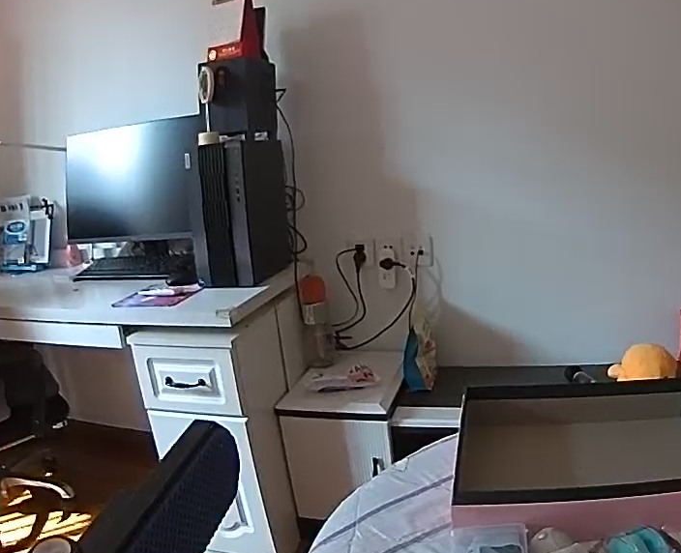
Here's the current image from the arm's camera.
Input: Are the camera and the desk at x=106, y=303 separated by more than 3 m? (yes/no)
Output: No.
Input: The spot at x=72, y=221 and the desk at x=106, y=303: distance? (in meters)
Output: 0.52 m.
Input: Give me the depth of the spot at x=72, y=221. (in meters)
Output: 1.86 m.
